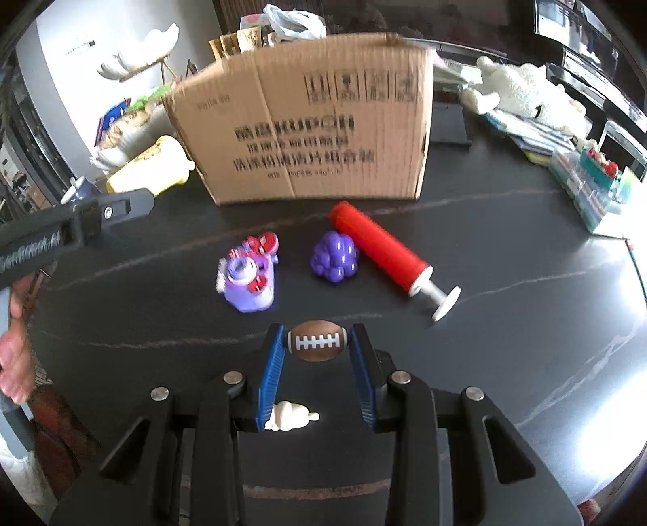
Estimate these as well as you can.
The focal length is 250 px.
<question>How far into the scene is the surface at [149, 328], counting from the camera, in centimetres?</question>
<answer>20.1 centimetres.</answer>
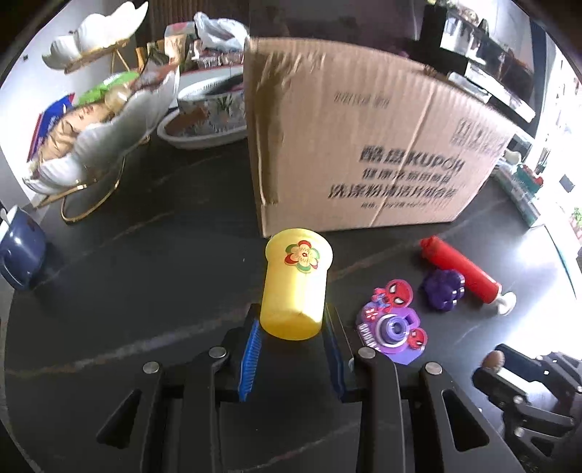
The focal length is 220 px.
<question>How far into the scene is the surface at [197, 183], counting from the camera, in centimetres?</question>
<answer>24.1 centimetres.</answer>
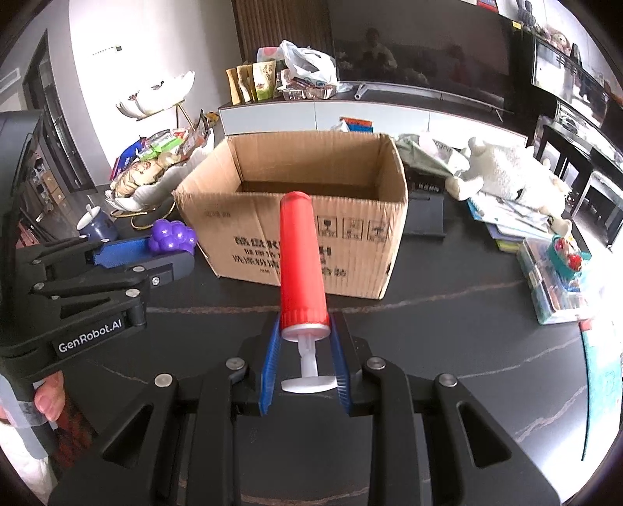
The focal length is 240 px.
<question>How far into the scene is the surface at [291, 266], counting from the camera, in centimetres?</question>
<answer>12.9 centimetres.</answer>
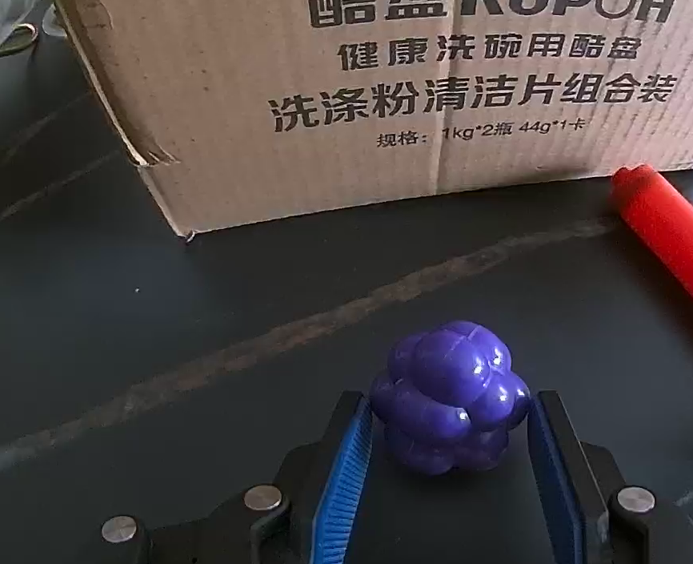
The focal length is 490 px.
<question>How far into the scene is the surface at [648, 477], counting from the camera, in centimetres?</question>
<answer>12.3 centimetres.</answer>
